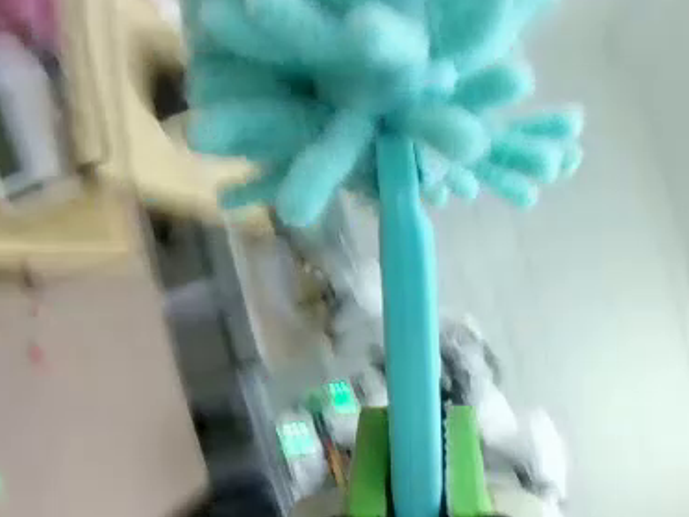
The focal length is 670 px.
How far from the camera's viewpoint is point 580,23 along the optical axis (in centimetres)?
425.6

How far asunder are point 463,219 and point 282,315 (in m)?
2.21

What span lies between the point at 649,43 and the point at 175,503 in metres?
3.55

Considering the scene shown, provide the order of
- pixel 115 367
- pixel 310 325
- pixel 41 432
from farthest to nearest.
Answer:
pixel 310 325 → pixel 115 367 → pixel 41 432

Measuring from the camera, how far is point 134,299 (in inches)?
44.81

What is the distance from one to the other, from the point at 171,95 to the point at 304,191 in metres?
0.47

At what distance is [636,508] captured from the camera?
4043 millimetres

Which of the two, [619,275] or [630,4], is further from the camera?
[619,275]

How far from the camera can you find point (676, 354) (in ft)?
13.09

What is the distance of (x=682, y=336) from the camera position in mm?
3988

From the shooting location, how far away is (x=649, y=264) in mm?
4075

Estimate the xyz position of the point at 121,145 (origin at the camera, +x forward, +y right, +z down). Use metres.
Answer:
(0.447, -0.157, -0.079)

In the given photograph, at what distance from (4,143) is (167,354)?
0.73m

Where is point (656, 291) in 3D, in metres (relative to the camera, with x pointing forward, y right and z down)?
(4.050, 2.043, 0.208)

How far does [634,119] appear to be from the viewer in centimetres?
416.7

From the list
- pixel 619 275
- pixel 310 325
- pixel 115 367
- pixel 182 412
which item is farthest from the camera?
pixel 619 275

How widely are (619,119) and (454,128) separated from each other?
4.56 metres

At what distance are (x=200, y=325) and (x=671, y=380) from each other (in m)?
3.01

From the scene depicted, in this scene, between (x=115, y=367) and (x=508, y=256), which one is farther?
(x=508, y=256)

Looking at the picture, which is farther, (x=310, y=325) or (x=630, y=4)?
(x=630, y=4)

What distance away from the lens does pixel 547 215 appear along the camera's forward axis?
4276 millimetres

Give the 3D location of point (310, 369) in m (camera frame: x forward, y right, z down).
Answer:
(3.040, -0.162, 0.509)

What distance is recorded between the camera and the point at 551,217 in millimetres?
4270
